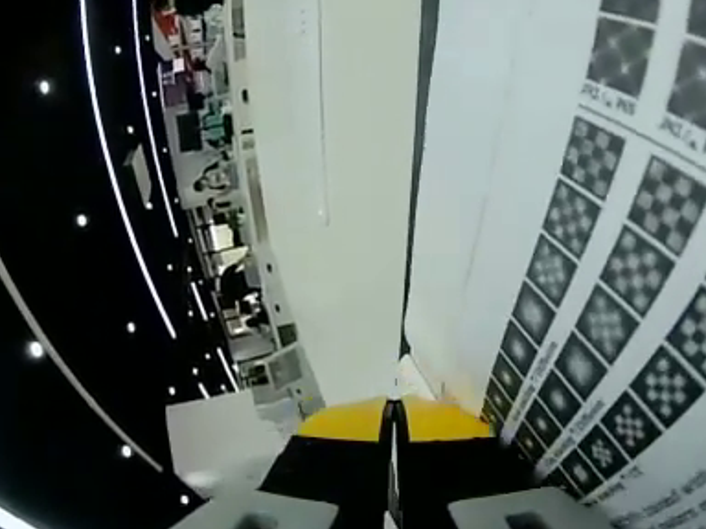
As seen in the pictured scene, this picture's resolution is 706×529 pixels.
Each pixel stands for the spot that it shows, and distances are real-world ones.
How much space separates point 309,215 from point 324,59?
14.1 cm

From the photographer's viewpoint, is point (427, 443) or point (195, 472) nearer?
point (427, 443)

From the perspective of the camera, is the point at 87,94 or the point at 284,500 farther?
the point at 87,94

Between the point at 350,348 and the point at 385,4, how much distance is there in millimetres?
217

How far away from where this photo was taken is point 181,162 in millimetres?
5370

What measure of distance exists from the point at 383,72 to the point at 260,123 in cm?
50.9

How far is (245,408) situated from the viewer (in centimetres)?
426.6

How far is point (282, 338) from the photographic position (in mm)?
3092

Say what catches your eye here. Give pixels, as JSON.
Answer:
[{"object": "printed page", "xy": [666, 188]}]

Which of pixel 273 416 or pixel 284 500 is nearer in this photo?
pixel 284 500

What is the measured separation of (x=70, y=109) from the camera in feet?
11.09

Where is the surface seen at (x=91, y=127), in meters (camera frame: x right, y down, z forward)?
(-3.298, -1.589, 3.788)

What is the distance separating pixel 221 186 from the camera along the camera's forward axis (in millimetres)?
5605

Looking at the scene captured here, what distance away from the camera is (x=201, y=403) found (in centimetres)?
438.4

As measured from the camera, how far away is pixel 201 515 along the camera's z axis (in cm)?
5.9

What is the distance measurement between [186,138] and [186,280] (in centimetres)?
209.3

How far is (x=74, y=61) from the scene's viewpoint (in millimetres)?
3239

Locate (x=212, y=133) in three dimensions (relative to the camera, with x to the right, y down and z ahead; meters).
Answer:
(-2.064, -1.849, 5.119)
